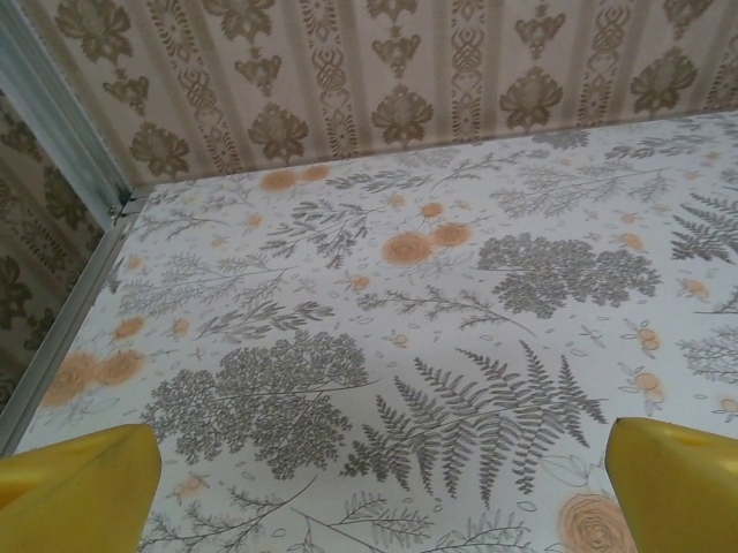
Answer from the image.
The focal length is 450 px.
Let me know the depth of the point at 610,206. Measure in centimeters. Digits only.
38.9
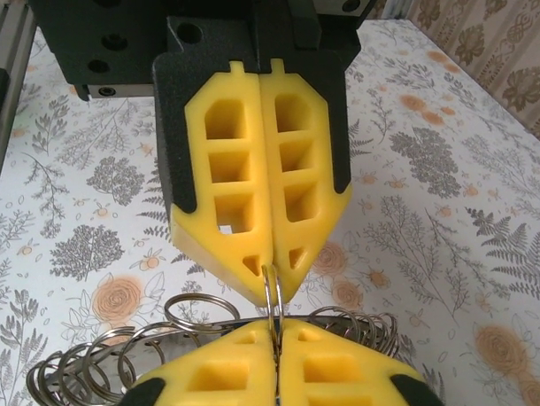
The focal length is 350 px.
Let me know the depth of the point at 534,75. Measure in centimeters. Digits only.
53.7
